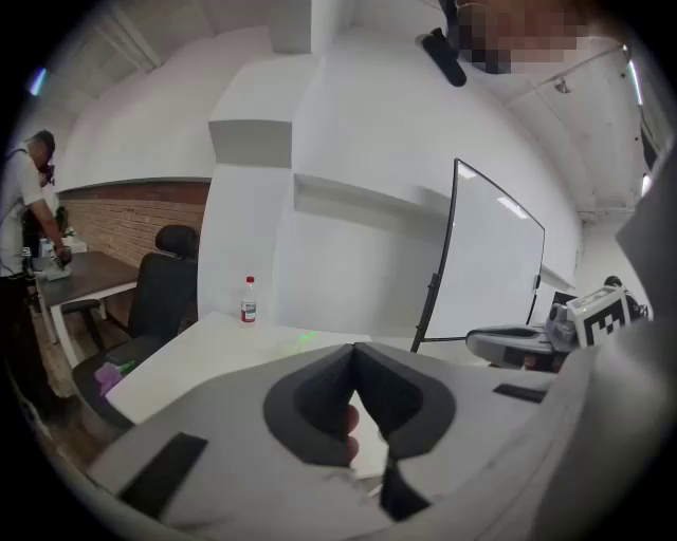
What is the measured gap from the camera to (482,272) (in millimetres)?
650

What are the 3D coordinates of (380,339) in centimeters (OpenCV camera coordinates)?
(23.7, 44.3, 92.8)

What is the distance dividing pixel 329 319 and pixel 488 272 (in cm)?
91.0

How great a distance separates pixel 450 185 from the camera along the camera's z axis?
2.350 feet

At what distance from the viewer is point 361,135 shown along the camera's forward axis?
64.5cm

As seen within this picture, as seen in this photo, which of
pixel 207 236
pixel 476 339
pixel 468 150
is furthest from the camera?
pixel 468 150

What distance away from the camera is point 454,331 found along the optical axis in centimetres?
66.1

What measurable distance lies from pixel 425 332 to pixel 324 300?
0.55m

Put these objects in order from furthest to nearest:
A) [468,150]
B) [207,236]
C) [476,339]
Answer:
[468,150], [207,236], [476,339]

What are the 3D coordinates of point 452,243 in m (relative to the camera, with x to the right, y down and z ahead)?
(0.469, -0.107, 0.600)

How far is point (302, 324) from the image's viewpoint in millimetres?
898

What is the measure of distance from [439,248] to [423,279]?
8.91 inches

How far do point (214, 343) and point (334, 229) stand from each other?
752mm

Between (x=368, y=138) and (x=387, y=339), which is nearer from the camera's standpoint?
(x=368, y=138)

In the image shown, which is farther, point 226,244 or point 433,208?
point 433,208

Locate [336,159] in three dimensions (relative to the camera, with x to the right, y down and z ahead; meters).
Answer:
(-0.024, -0.507, 0.652)

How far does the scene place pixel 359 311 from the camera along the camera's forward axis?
0.92 metres

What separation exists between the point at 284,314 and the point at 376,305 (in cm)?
54.5

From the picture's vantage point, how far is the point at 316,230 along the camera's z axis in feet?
2.78

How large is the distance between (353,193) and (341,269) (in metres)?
0.42

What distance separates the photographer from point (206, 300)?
0.65 m

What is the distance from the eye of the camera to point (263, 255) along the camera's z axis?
0.65 metres
